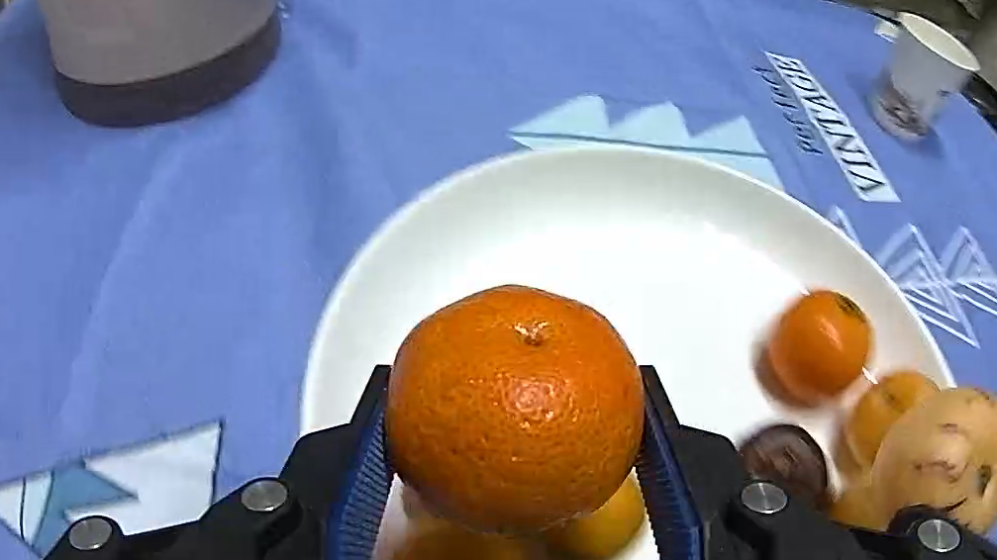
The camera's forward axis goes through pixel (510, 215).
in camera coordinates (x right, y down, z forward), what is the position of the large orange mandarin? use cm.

[0.0, 2.8, 9.2]

